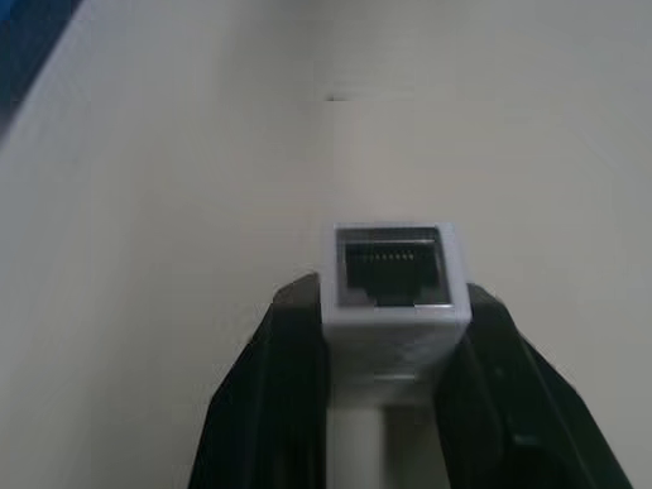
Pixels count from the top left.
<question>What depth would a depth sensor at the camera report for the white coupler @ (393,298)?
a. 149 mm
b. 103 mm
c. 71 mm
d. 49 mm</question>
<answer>c</answer>
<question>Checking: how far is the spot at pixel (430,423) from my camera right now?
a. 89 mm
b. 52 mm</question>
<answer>a</answer>
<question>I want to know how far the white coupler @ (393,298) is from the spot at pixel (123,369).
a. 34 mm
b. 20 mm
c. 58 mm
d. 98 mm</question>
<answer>c</answer>
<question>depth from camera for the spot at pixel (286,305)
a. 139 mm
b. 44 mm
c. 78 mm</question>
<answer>c</answer>
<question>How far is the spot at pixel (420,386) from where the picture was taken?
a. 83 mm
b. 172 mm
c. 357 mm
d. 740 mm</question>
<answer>a</answer>
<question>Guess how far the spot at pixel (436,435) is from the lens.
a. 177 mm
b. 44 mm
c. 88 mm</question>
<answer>c</answer>
